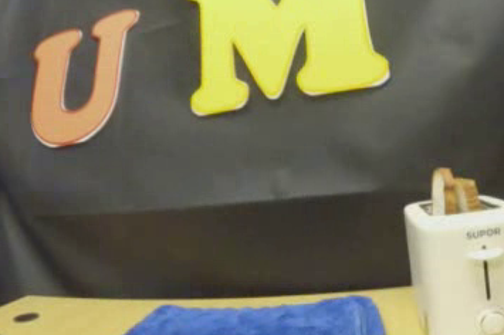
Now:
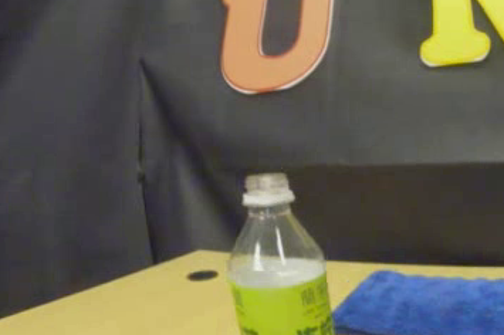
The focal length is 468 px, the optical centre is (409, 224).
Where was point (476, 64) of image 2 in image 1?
[237, 111]
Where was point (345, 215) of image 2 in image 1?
[147, 255]
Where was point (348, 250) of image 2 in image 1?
[150, 288]
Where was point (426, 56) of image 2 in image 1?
[195, 106]
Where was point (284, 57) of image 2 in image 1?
[81, 111]
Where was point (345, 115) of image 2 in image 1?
[130, 164]
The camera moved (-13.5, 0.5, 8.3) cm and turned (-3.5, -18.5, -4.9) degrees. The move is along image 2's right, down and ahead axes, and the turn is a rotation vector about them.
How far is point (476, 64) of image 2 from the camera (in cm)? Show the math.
In image 1: (237, 111)
Lens distortion: too large to triangulate
Estimated depth ≈ 71.2 cm
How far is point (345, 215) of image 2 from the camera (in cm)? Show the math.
In image 1: (147, 255)
Lens distortion: too large to triangulate
Estimated depth ≈ 87.5 cm
